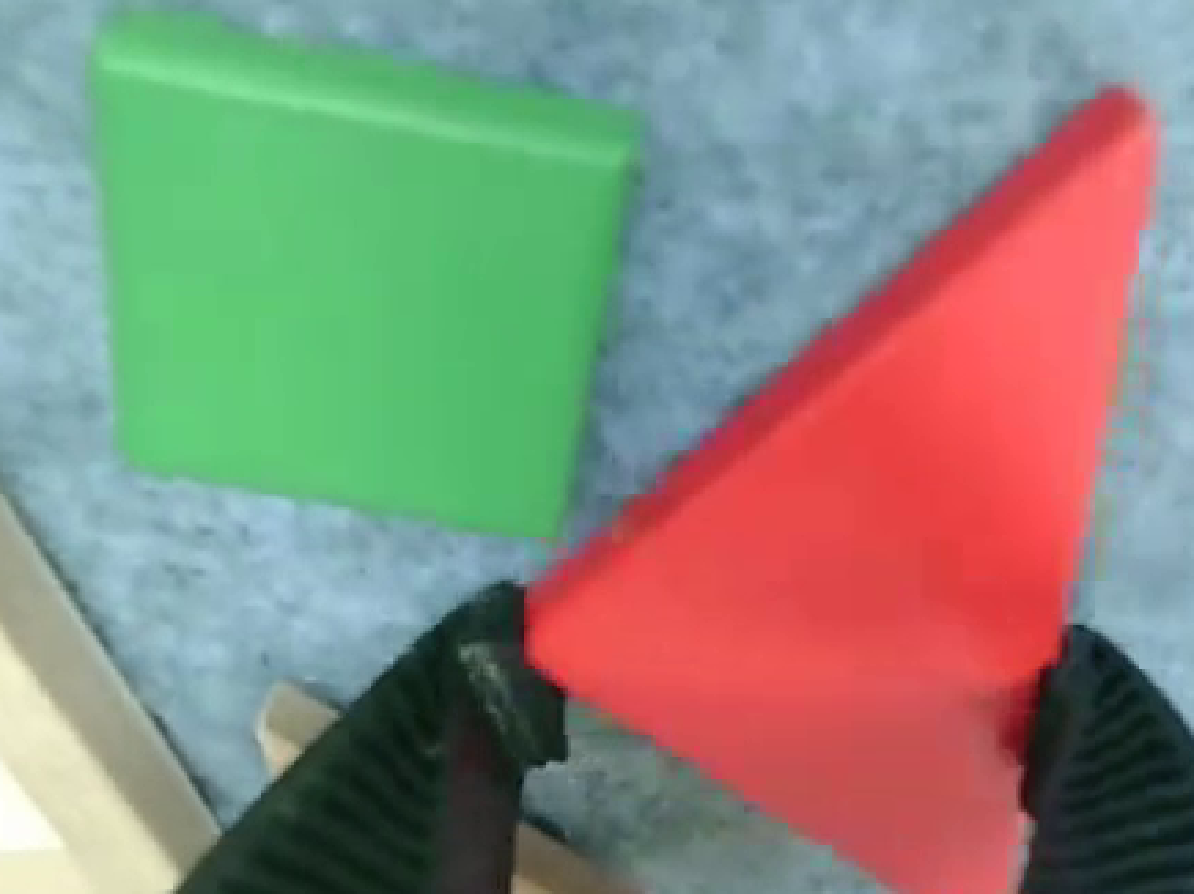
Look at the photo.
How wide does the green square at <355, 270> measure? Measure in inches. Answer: Probably around 1.4 inches.
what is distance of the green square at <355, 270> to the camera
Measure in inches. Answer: It's roughly 3.4 inches from the lens.
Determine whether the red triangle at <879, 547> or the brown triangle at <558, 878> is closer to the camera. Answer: The nearer one is the red triangle.
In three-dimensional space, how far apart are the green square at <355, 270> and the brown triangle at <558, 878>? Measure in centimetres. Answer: roughly 7.4 centimetres
